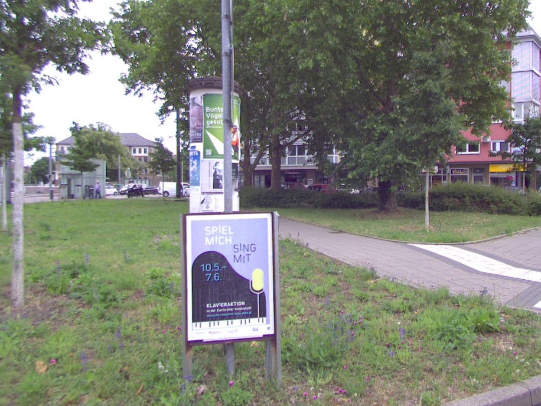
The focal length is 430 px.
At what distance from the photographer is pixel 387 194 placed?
2123cm

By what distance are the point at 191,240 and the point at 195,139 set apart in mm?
2614

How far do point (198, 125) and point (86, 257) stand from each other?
5.30 metres

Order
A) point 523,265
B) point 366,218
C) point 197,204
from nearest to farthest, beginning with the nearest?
1. point 523,265
2. point 197,204
3. point 366,218

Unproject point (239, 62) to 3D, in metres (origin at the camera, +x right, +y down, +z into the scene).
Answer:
(-0.20, -0.89, 2.82)

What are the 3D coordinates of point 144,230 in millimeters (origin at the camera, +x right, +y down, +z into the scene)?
(-4060, 866, 14315)

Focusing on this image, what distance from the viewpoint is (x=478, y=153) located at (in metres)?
41.3

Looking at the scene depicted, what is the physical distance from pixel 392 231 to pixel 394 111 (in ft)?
22.0

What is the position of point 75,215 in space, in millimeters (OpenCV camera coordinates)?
(-9781, 593, 22474)

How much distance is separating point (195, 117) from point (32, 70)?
19.5 ft

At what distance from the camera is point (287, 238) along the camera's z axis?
10678 millimetres

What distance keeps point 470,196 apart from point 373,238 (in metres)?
12.5

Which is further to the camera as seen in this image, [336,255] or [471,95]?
[471,95]

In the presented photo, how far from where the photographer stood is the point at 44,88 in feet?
16.6

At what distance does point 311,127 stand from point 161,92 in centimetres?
970

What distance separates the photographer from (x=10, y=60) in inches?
192

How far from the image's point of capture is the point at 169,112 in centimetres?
2732

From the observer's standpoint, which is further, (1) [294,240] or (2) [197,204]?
(2) [197,204]

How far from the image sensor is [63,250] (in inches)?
389

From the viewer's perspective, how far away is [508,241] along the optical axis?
1085cm

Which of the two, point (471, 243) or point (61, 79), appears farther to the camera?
point (471, 243)

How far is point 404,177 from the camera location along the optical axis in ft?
54.7

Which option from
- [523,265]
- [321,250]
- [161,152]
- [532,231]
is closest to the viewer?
[523,265]
